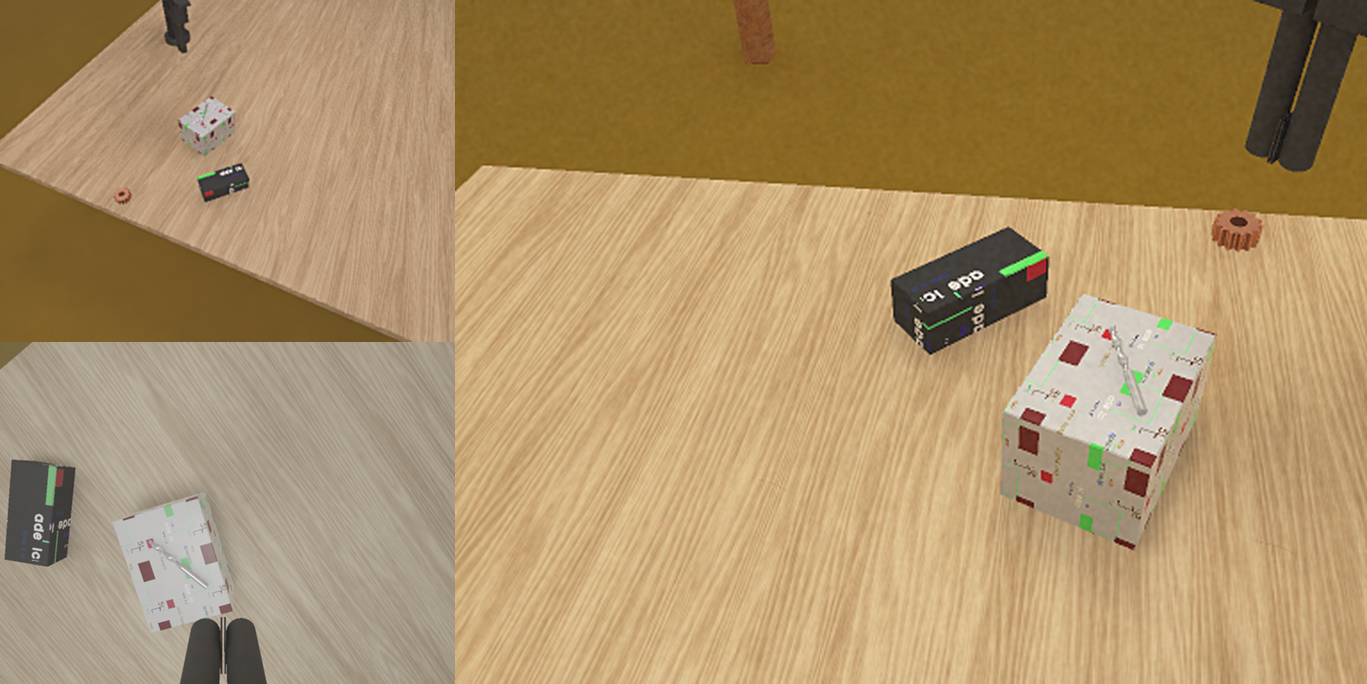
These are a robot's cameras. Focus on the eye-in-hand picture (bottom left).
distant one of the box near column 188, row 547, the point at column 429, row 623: the point at column 429, row 623
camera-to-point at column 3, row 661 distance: 39.5 cm
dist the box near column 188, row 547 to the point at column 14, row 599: 25.3 cm
